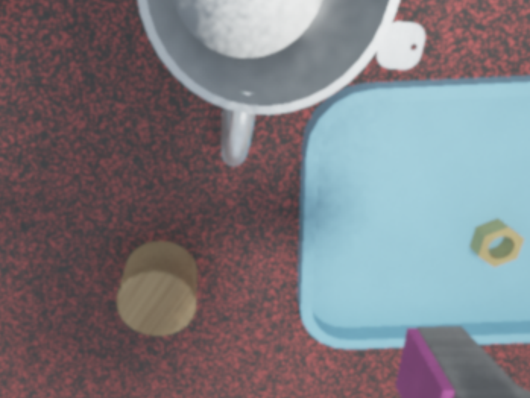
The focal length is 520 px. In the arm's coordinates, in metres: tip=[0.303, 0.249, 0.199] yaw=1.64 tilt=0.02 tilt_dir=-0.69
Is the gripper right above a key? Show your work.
Key: at (400, 46)
Going straight down, the gripper lands at: (189, 91)
Gap right in the image ≈ 0.118 m
Gap up in the image ≈ 0.026 m
Image right, in the arm's axes = (cos(yaw), sin(yaw)) = (cos(1.64), sin(1.64)) = (-0.069, 0.998)
Image up, in the arm's axes = (-sin(yaw), cos(yaw)) = (-0.998, -0.069)
Move = gap right × image right + gap up × image up = 0.118 × (-0.069, 0.998) + 0.026 × (-0.998, -0.069) = (-0.034, 0.116) m
Target = tip + move = (0.303, 0.249) + (-0.034, 0.116) = (0.269, 0.365) m
Distance to move = √((-0.034)² + 0.116²) = 0.121 m
Lined up (within 0.02 m)? 0.121 ≥ 0.02, so no
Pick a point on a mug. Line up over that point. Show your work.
Mug: at (266, 11)
Going straight down, the gripper lands at: (189, 91)
Gap right in the image ≈ 0.042 m
Gap up in the image ≈ 0.044 m
Image right, in the arm's axes = (cos(yaw), sin(yaw)) = (cos(1.64), sin(1.64)) = (-0.069, 0.998)
Image up, in the arm's axes = (-sin(yaw), cos(yaw)) = (-0.998, -0.069)
Move = gap right × image right + gap up × image up = 0.042 × (-0.069, 0.998) + 0.044 × (-0.998, -0.069) = (-0.047, 0.039) m
Target = tip + move = (0.303, 0.249) + (-0.047, 0.039) = (0.256, 0.288) m
Distance to move = √((-0.047)² + 0.039²) = 0.061 m
Lined up already (within 0.02 m)? 0.061 ≥ 0.02, so no
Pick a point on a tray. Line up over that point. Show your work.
Tray: at (435, 201)
Going straight down, the gripper lands at: (189, 91)
Gap right in the image ≈ 0.156 m
Gap up in the image ≈ -0.069 m
Image right, in the arm's axes = (cos(yaw), sin(yaw)) = (cos(1.64), sin(1.64)) = (-0.069, 0.998)
Image up, in the arm's axes = (-sin(yaw), cos(yaw)) = (-0.998, -0.069)
Move = gap right × image right + gap up × image up = 0.156 × (-0.069, 0.998) + (-0.069) × (-0.998, -0.069) = (0.058, 0.160) m
Target = tip + move = (0.303, 0.249) + (0.058, 0.160) = (0.361, 0.409) m
Distance to move = √(0.058² + 0.160²) = 0.170 m
Lined up already (within 0.02 m)? 0.170 ≥ 0.02, so no
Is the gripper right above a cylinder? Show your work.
Cylinder: at (158, 289)
Going straight down, the gripper lands at: (189, 91)
Gap right in the image ≈ -0.019 m
Gap up in the image ≈ -0.112 m
Image right, in the arm's axes = (cos(yaw), sin(yaw)) = (cos(1.64), sin(1.64)) = (-0.069, 0.998)
Image up, in the arm's axes = (-sin(yaw), cos(yaw)) = (-0.998, -0.069)
Move = gap right × image right + gap up × image up = -0.019 × (-0.069, 0.998) + (-0.112) × (-0.998, -0.069) = (0.113, -0.011) m
Target = tip + move = (0.303, 0.249) + (0.113, -0.011) = (0.416, 0.238) m
Distance to move = √(0.113² + (-0.011)²) = 0.114 m
Lined up (within 0.02 m)? 0.114 ≥ 0.02, so no
